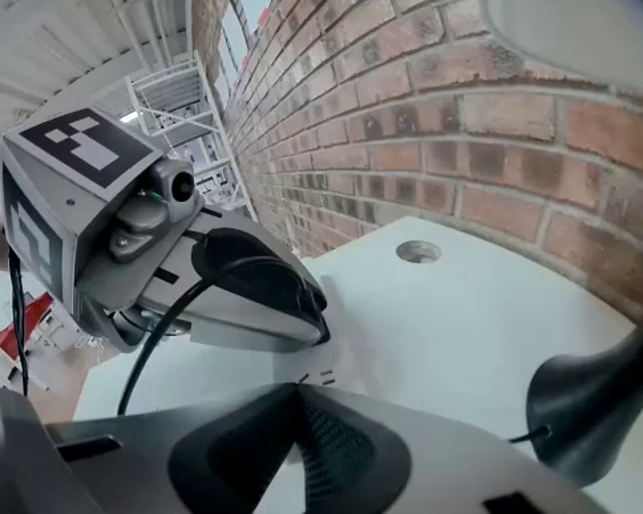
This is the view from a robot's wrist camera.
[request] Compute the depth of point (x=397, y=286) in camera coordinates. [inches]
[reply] Maybe 8 in.
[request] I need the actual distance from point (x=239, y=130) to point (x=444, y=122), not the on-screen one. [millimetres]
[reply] Approximately 1254 mm.
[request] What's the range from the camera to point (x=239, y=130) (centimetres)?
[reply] Around 110 cm.
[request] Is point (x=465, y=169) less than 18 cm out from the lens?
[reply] no
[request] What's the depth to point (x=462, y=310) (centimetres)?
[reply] 16 cm.
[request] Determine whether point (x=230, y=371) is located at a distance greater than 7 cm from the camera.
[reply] yes
